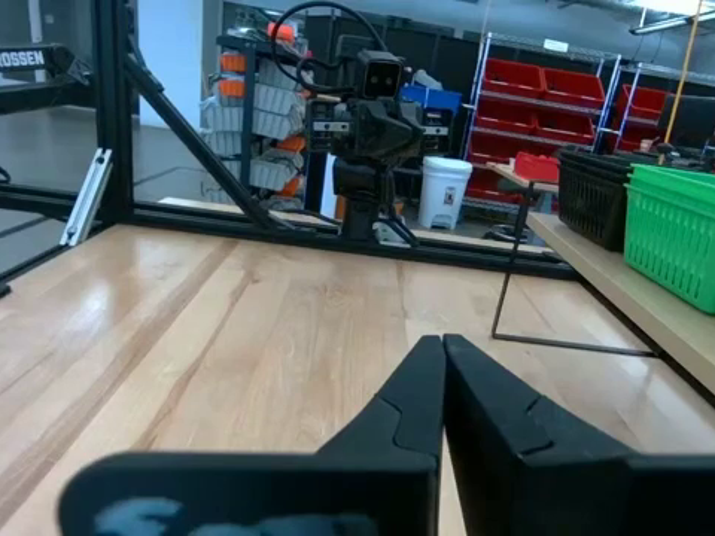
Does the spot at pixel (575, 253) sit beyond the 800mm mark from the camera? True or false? false
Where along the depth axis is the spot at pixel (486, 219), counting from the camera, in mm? approximately 3971mm
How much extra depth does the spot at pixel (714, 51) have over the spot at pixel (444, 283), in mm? approximately 3120mm
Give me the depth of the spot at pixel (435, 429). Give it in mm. approximately 63mm
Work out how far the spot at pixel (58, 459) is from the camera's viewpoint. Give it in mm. approximately 307mm
